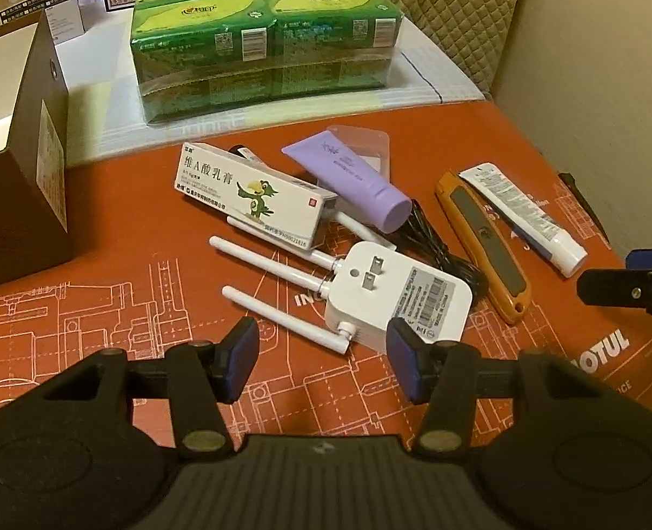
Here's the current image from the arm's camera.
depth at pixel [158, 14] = 0.31 m
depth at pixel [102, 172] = 0.33 m
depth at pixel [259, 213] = 0.28 m
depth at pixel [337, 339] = 0.24 m
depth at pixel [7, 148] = 0.18 m
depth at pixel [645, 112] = 0.59 m
